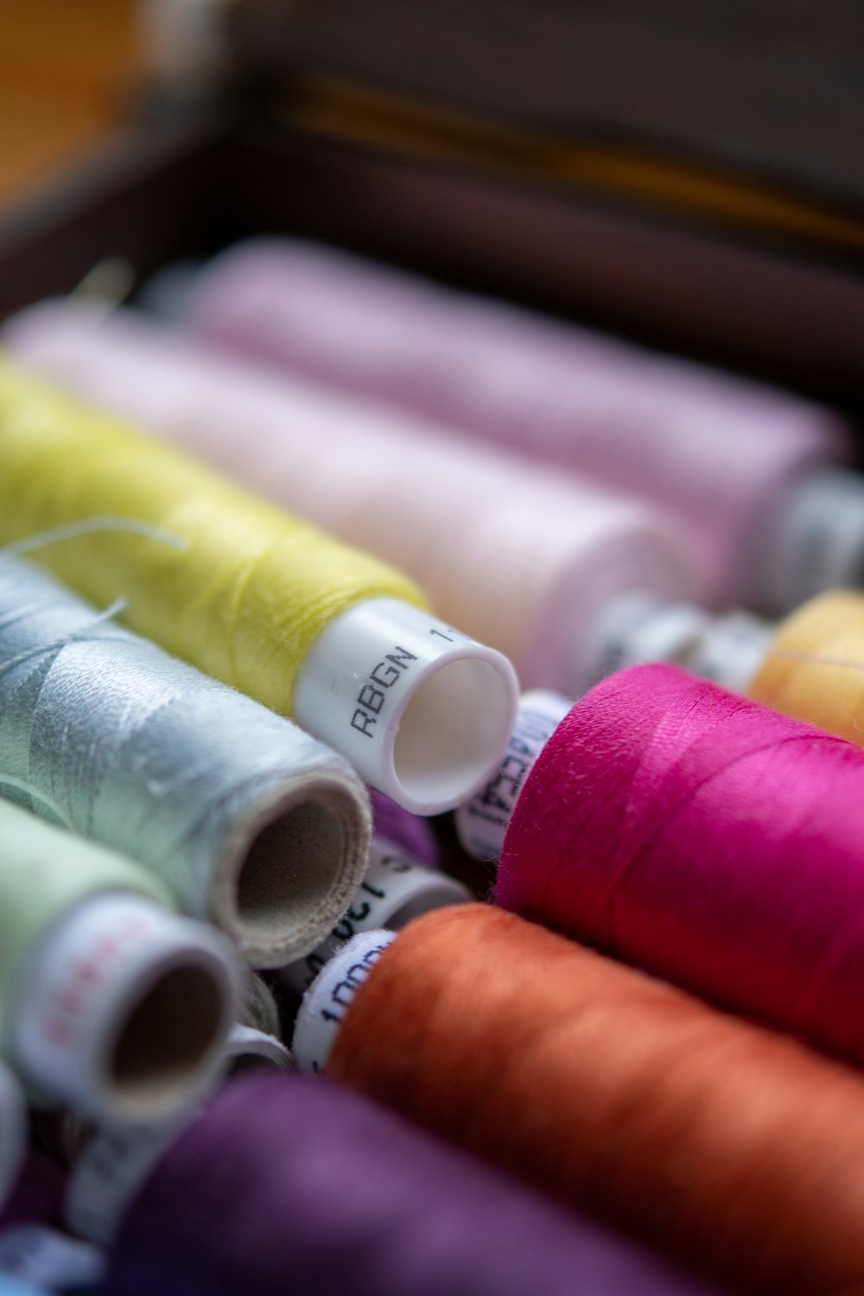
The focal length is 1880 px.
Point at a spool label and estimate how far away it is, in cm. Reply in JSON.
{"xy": [509, 775], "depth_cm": 12.1}
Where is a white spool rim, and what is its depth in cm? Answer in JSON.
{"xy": [409, 702], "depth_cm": 11.8}
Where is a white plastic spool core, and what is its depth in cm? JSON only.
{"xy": [123, 1008], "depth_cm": 9.6}
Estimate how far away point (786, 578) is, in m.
0.155
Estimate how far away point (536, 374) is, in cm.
16.5
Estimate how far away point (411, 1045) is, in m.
0.104
